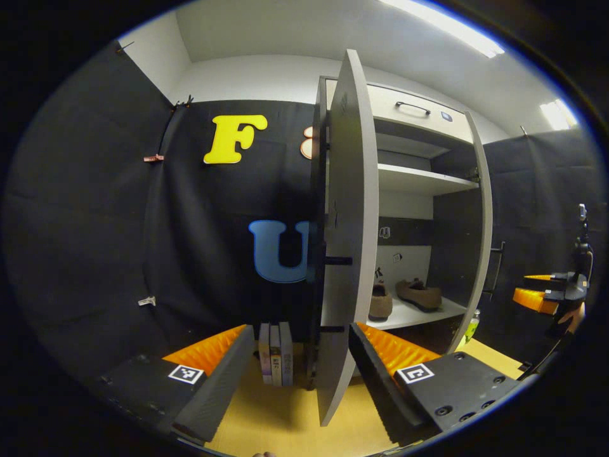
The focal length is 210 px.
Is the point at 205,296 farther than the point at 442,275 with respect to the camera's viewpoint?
Yes

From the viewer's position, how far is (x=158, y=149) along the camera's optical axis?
792 millimetres

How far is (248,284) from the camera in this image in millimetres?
928

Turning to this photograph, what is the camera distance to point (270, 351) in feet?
1.76

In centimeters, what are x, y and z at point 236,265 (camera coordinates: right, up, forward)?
(-32.1, -20.0, 91.3)

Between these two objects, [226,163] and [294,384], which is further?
[226,163]

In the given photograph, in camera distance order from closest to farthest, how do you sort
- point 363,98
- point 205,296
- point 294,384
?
point 363,98 < point 294,384 < point 205,296

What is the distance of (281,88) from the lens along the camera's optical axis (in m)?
0.98

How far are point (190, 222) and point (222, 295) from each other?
1.394 ft

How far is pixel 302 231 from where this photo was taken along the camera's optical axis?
0.97m

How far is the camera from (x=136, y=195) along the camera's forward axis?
2.251 feet

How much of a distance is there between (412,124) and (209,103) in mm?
1078

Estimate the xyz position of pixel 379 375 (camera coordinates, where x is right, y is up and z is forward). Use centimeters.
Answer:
(3.7, -8.1, 6.9)

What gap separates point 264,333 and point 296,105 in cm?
129.7

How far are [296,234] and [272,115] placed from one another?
2.501 ft

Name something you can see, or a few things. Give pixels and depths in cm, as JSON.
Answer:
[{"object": "white cabinet shelf", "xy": [403, 315], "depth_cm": 50.5}]

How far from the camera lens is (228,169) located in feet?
2.94

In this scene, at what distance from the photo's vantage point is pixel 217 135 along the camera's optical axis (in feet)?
2.89
